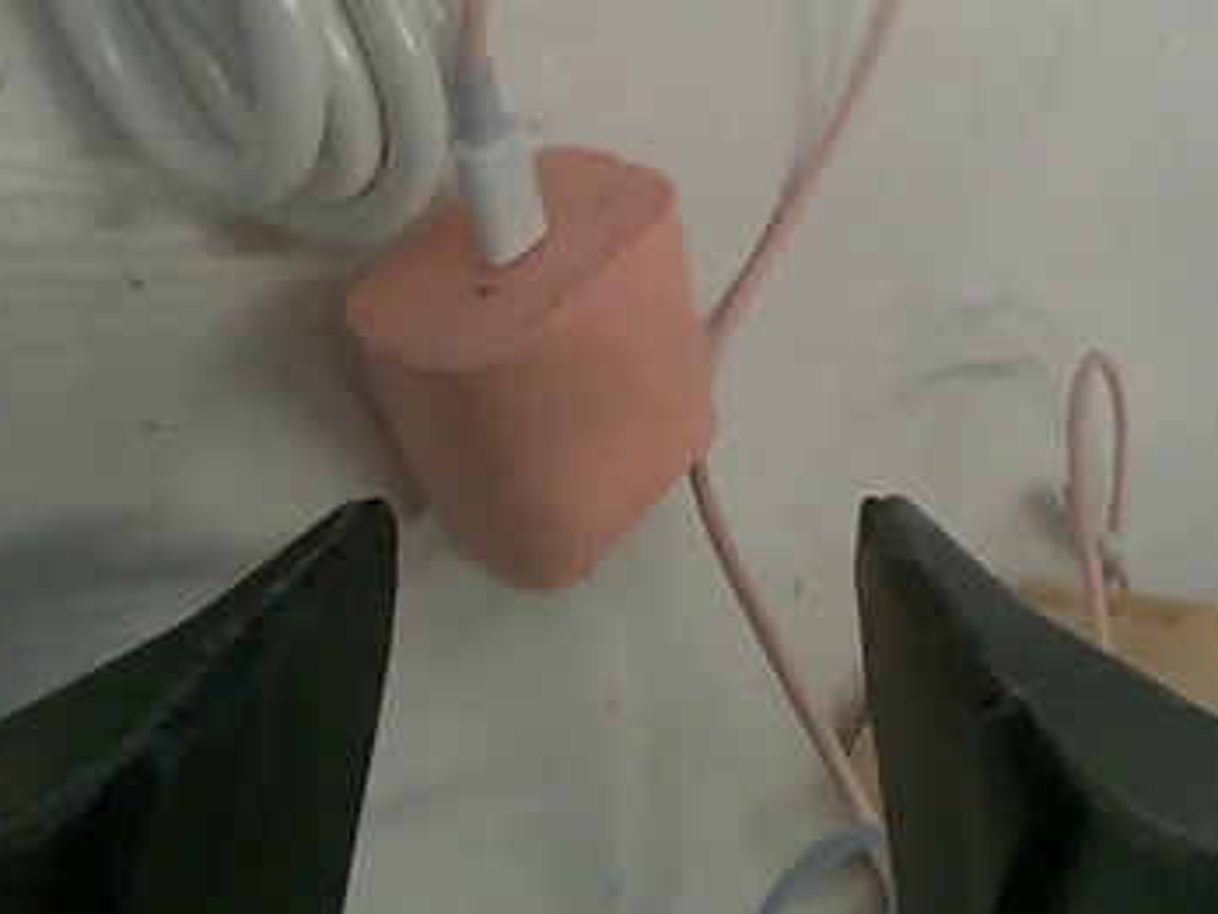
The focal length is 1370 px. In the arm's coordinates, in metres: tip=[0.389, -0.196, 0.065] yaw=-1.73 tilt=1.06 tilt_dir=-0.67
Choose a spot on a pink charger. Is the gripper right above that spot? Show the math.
Pink charger: at (533, 358)
Spot straight below the gripper: (540, 501)
Gap right in the picture ~ -0.005 m
Gap up in the picture ~ 0.017 m
Picture right, in the arm's axes = (cos(yaw), sin(yaw)) = (cos(-1.73), sin(-1.73)) = (-0.159, -0.987)
Picture up, in the arm's axes = (-sin(yaw), cos(yaw)) = (0.987, -0.159)
Move = gap right * picture right + gap up * picture up = -0.005 * (-0.159, -0.987) + 0.017 * (0.987, -0.159) = (0.018, 0.002) m
New position = tip + move = (0.389, -0.196) + (0.018, 0.002) = (0.407, -0.194) m
Distance to move = sqrt(0.018**2 + 0.002**2) = 0.018 m
Lined up (within 0.02 m)? 0.018 < 0.02, so yes
